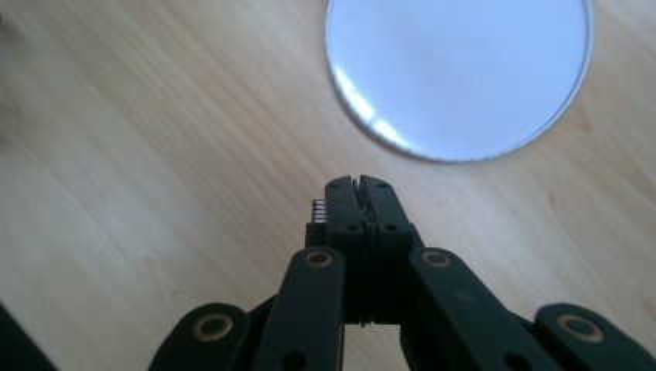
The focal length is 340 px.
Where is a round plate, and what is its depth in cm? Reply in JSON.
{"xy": [458, 73], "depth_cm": 21.8}
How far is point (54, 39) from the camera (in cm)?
23.8
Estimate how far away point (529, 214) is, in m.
0.222
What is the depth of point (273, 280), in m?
0.228
